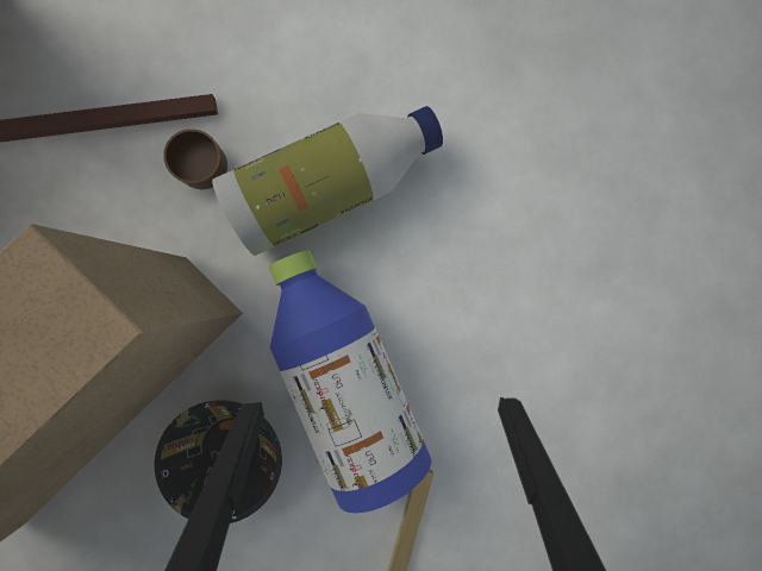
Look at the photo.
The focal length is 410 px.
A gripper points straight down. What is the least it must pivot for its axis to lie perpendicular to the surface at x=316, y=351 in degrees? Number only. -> 7
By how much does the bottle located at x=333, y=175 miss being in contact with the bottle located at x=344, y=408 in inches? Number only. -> 0.5
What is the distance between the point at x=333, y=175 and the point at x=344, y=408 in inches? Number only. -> 5.7
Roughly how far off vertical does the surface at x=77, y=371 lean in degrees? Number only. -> 90
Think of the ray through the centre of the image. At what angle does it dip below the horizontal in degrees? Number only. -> 85
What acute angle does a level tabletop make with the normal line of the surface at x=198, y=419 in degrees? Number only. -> 30
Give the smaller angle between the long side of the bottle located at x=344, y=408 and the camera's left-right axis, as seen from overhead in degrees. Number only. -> 67
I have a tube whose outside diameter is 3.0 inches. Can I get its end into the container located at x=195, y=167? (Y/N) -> N
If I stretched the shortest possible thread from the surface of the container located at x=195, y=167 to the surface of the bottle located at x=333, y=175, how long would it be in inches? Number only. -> 0.4
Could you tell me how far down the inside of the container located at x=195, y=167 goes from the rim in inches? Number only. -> 0.6
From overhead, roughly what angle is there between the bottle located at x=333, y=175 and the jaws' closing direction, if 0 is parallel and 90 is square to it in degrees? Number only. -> 25
